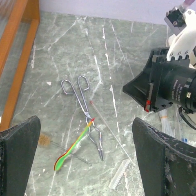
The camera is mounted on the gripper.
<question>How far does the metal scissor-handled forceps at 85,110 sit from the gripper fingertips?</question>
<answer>327 millimetres</answer>
